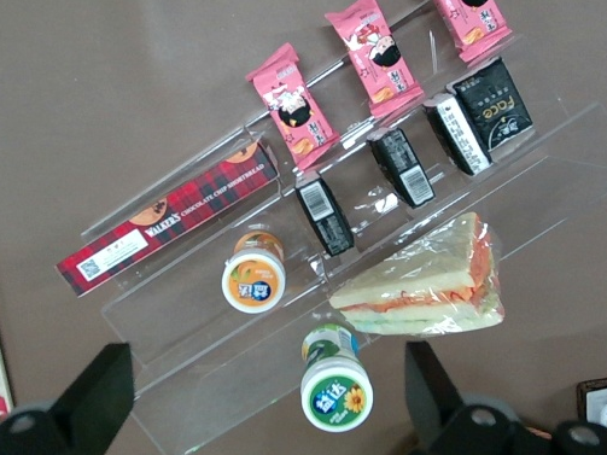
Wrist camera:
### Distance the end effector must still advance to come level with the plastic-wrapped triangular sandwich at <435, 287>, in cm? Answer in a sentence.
The forward distance from the fingertips along the gripper's axis to the plastic-wrapped triangular sandwich at <435, 287> is 17.5 cm.

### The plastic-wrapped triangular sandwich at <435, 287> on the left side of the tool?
No

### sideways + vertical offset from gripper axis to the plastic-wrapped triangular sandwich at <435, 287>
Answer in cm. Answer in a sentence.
The alignment correction needed for the plastic-wrapped triangular sandwich at <435, 287> in the tool frame is 10.4 cm right and 4.2 cm down.

